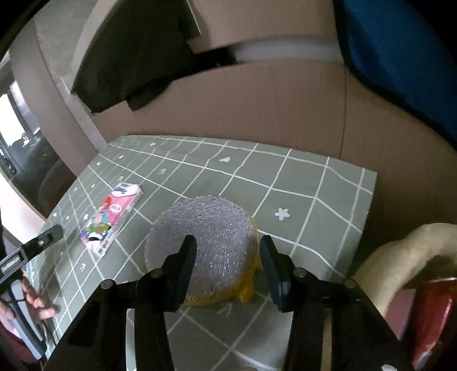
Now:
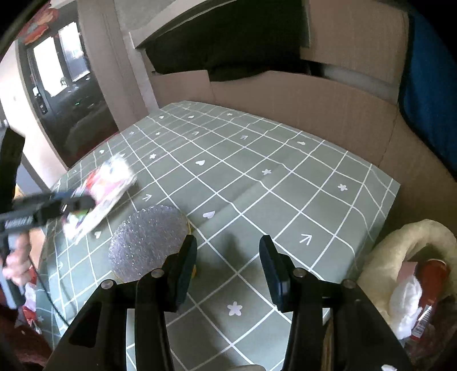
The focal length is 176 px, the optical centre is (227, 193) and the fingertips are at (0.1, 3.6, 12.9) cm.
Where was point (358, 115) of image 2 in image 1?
[291, 97]
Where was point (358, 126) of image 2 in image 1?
[296, 112]
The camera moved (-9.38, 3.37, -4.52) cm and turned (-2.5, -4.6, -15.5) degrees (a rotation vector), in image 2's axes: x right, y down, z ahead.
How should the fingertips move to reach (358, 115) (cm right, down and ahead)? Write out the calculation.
Same point in image 1: (291, 97)
Lens distortion: too large to triangulate
Depth: about 19.6 cm
Right of the camera: about 20.3 cm
Down from the camera: about -12.1 cm
Offset = (right, down, depth) - fingertips = (20.3, -12.1, 19.6) - (0.1, 3.6, 12.9) = (20.2, -15.7, 6.7) cm
If I closed now, would that point be between the fingertips? no
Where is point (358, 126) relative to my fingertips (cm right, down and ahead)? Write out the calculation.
Same point in image 1: (296, 112)
Lens distortion: too large to triangulate
Depth: about 20.7 cm
Right of the camera: about 20.9 cm
Down from the camera: about -10.6 cm
Offset = (right, down, depth) - fingertips = (20.9, -10.6, 20.7) - (0.1, 3.6, 12.9) = (20.8, -14.2, 7.8) cm
If I closed now, would that point be between the fingertips? no
